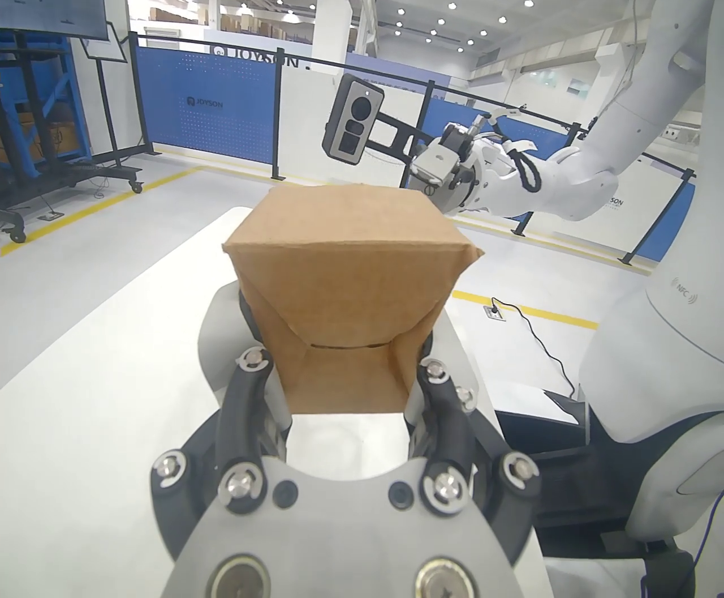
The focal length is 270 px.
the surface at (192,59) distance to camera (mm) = 2476
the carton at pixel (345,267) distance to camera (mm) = 81
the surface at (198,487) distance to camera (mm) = 66
